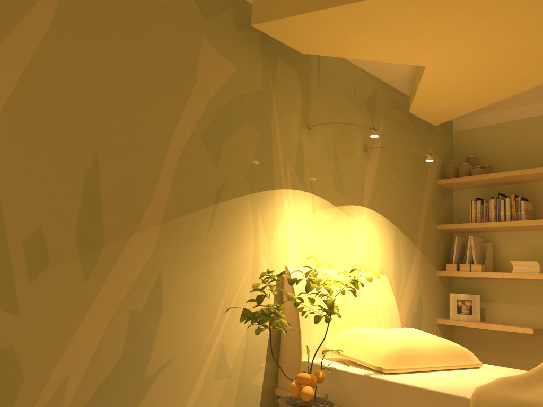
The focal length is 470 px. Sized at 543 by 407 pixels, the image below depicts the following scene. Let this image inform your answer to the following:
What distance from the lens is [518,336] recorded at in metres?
3.77

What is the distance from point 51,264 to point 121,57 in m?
0.98

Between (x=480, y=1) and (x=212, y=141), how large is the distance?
1.47 meters

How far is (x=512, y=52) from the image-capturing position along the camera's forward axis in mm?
2658

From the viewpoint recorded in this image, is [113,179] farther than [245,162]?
No

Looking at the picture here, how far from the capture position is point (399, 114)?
150 inches

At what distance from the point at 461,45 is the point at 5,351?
2.65 meters

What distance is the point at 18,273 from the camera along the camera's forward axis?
181 centimetres

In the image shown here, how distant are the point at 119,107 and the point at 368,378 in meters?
1.71

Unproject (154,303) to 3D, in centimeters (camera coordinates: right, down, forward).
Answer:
(-55, 47, 219)

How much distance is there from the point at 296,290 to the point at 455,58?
1646 millimetres

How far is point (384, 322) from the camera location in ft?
10.3

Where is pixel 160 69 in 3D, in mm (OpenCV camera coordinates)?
(-545, -660, 2318)

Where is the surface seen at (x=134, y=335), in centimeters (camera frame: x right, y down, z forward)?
(-62, 59, 211)

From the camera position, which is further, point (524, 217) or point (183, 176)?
point (524, 217)

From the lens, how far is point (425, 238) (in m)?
3.95

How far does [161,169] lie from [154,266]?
466 millimetres

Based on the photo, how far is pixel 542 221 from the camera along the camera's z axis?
138 inches

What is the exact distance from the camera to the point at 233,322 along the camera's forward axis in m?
2.50

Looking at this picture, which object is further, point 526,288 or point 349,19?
point 526,288

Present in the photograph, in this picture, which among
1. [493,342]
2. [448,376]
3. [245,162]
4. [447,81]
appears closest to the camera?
[448,376]

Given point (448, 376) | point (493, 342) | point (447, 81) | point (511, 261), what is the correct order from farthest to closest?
1. point (493, 342)
2. point (511, 261)
3. point (447, 81)
4. point (448, 376)

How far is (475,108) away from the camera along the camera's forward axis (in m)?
3.49
